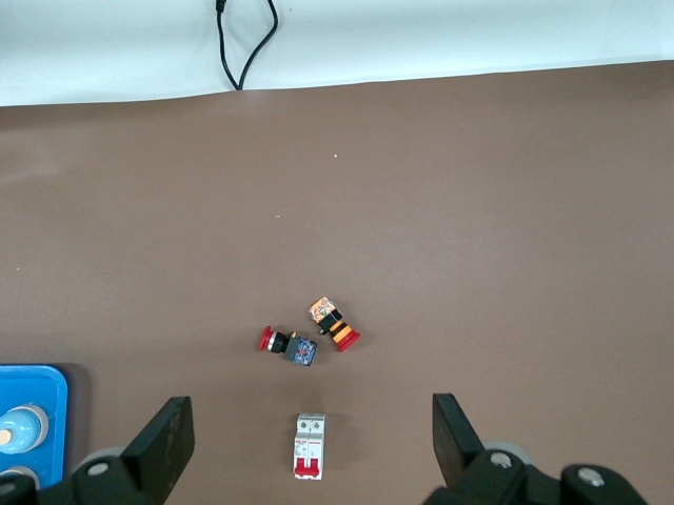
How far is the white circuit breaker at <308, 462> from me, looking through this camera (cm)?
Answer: 51.7 centimeters
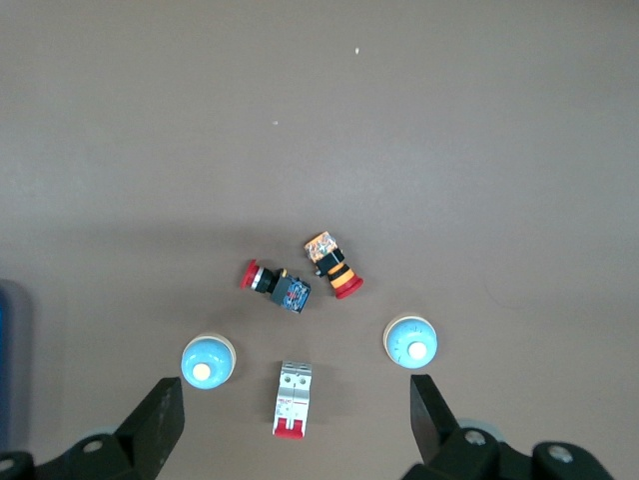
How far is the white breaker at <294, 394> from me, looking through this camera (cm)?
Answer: 42.9 centimeters
